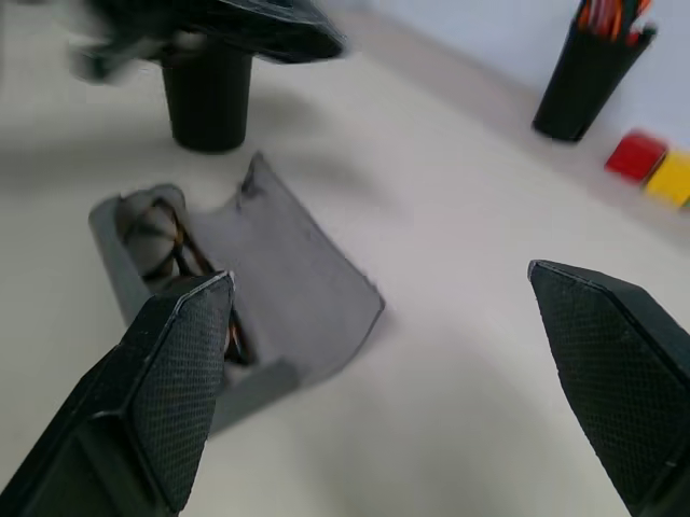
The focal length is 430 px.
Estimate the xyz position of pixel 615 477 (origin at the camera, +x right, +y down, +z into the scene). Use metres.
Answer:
(0.046, 0.037, 0.070)

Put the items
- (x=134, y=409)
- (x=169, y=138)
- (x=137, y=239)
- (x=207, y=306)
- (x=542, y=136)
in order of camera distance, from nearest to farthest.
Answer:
(x=134, y=409), (x=207, y=306), (x=137, y=239), (x=169, y=138), (x=542, y=136)

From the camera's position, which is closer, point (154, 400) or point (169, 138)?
point (154, 400)

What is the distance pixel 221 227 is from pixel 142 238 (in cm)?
5.9

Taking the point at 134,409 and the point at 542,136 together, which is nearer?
the point at 134,409

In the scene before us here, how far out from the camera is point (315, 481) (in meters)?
0.18

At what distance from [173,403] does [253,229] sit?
232mm

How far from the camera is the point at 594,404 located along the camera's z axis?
76mm

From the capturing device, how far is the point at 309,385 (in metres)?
0.22

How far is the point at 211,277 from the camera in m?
0.09

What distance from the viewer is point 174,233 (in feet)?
0.81

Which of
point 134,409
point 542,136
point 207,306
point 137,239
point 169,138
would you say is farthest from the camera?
point 542,136

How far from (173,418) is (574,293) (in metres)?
0.08

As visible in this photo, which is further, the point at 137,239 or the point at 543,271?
the point at 137,239

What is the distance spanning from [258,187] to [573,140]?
415mm

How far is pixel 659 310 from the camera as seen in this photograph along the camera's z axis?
0.229 feet

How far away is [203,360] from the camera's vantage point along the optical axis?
8.0 centimetres

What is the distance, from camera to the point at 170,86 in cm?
31.2

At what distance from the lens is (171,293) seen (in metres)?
0.08

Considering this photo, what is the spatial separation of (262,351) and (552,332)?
164 mm

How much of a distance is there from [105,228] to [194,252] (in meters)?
0.05

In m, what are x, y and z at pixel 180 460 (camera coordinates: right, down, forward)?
(-0.026, 0.033, 0.069)

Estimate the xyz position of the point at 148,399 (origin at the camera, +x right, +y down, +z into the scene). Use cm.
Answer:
(-2.8, 2.0, 6.1)
